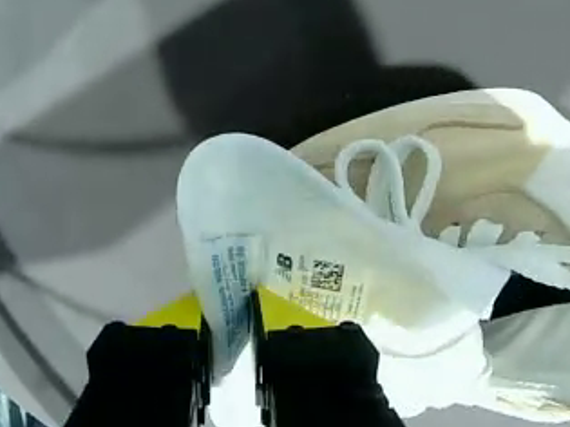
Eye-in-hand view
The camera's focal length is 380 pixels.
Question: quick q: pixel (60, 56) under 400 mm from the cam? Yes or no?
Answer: Yes

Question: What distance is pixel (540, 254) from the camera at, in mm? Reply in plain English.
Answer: Relative to the camera, pixel (540, 254) sits at a depth of 139 mm.

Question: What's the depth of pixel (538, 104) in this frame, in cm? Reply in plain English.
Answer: The range from the camera to pixel (538, 104) is 13.2 cm.

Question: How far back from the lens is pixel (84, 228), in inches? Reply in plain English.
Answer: Looking through the camera, pixel (84, 228) is about 9.2 in away.

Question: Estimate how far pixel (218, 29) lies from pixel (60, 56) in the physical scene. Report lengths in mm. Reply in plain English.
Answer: From pixel (60, 56) to pixel (218, 29) it is 118 mm.

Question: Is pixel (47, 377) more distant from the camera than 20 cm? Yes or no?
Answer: Yes

